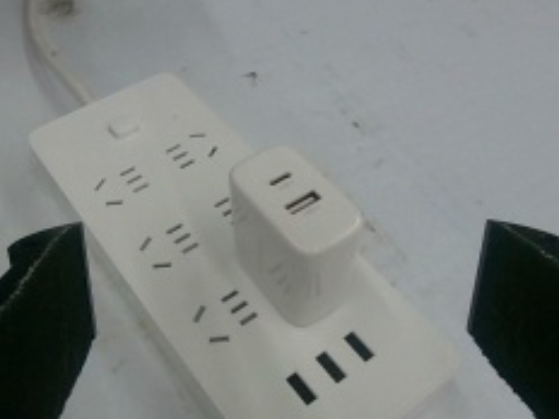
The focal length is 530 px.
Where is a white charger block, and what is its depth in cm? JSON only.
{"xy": [295, 215], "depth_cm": 16.7}
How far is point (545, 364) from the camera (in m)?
0.09
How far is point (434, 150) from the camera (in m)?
0.29
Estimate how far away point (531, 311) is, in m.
0.09
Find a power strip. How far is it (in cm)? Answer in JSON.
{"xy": [307, 391], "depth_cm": 18.6}
